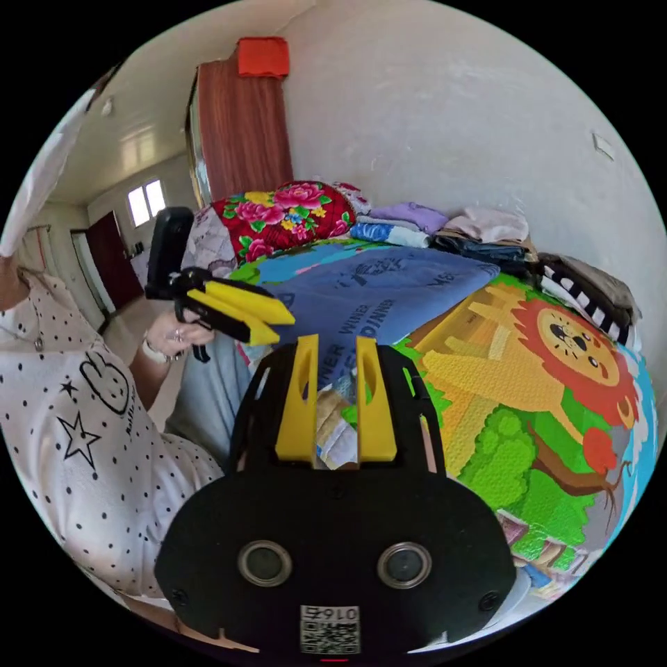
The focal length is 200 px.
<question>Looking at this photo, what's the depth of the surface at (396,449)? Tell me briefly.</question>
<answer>0.060 metres, roughly.</answer>
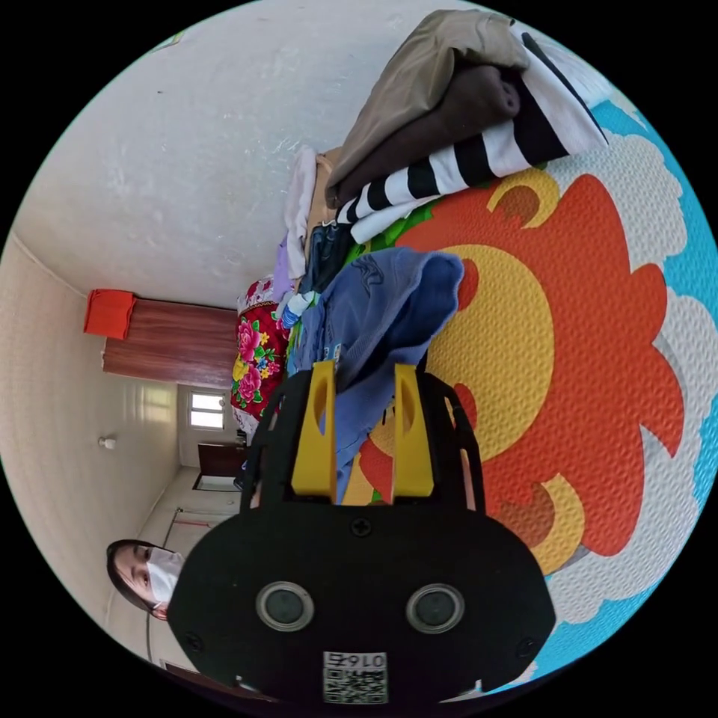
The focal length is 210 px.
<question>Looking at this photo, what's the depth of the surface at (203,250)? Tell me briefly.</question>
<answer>0.833 metres, roughly.</answer>
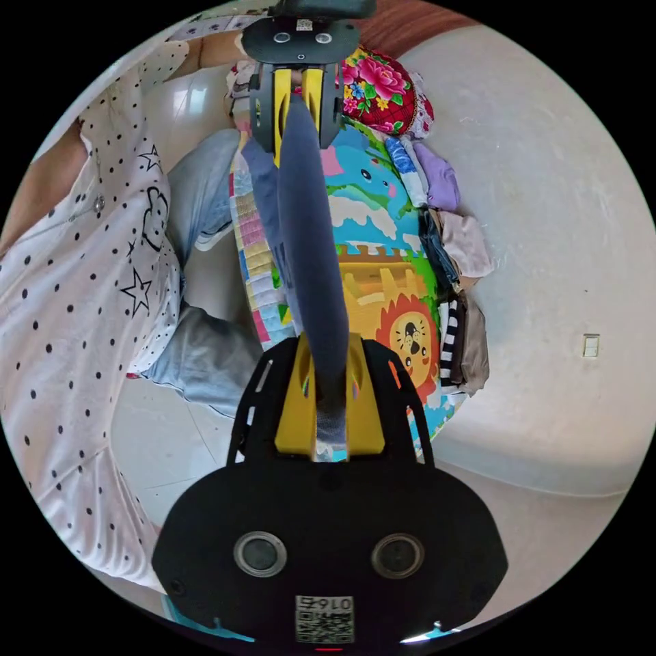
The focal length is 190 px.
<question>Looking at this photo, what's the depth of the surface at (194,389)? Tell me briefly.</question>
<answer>0.372 metres, roughly.</answer>
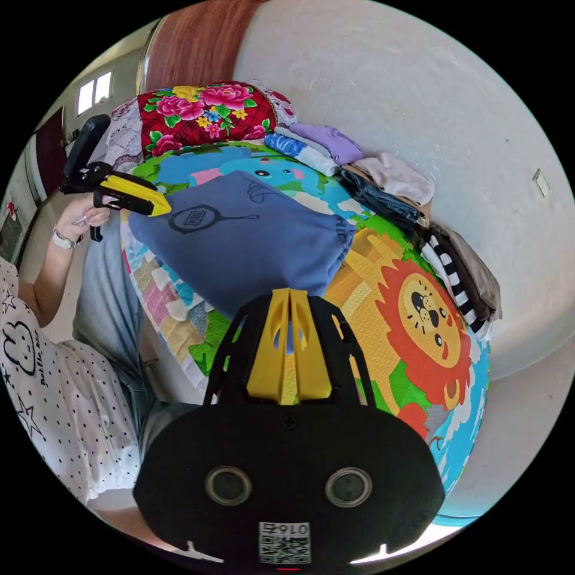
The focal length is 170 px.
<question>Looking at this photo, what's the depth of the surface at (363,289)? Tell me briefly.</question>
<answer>0.292 metres, roughly.</answer>
